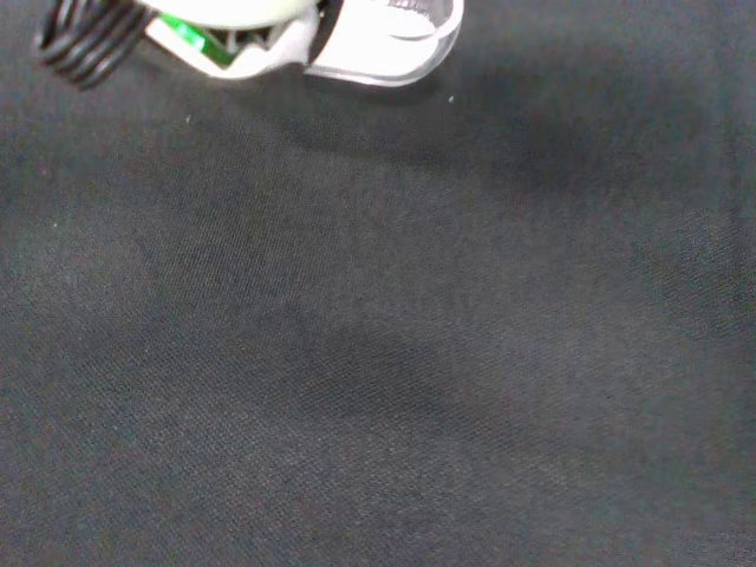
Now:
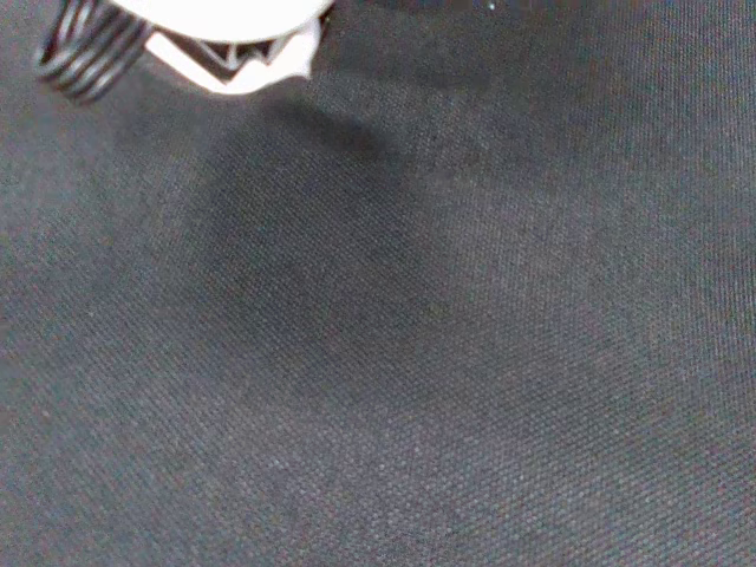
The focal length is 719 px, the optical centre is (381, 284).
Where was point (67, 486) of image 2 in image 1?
[134, 480]
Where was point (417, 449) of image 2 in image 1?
[392, 449]
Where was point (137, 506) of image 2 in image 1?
[186, 494]
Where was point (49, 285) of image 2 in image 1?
[112, 329]
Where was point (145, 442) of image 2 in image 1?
[190, 447]
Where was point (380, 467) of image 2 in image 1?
[365, 463]
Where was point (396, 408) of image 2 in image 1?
[376, 418]
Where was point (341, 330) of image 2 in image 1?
[335, 359]
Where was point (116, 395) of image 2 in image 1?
[167, 412]
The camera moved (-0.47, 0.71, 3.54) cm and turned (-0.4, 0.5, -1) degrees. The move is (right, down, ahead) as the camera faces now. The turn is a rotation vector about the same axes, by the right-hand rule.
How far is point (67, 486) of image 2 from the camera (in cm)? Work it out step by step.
Same point in image 1: (134, 480)
Lens distortion: small
With the camera's turn undone = (134, 480) rotated by (0.4, -0.5, 1) degrees = (124, 471)
Parallax in x = 124 - 67 = 57 px
Pixels from centre = 124 - 381 = -257 px
Depth = (focal length · move right - pixels from centre · move ahead) / parallax = (719 · (-0.47) - (-257) · 3.54) / 57 = (-337.93 - (-909.78)) / 57 = 571.85 / 57 = 10.0 cm
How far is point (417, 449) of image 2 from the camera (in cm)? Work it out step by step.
Same point in image 1: (392, 449)
Lens distortion: small
With the camera's turn undone = (392, 449) rotated by (0.4, -0.5, 1) degrees = (383, 444)
Parallax in x = 383 - 417 = -34 px
Pixels from centre = 383 - 381 = 2 px
Depth = (focal length · move right - pixels from centre · move ahead) / parallax = (719 · (-0.47) - 2 · 3.54) / (-34) = (-337.93 - 7.08) / (-34) = -345.01 / (-34) = 10.1 cm
